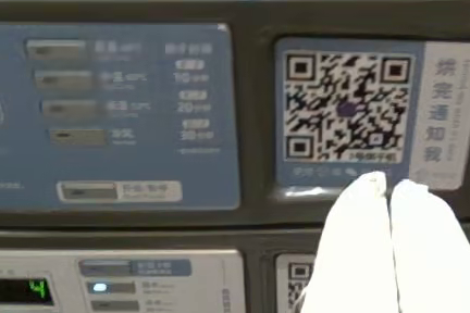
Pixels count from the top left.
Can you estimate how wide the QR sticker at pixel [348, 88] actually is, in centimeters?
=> Looks like 6.2 centimeters.
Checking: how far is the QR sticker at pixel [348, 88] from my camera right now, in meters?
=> 0.344 meters.
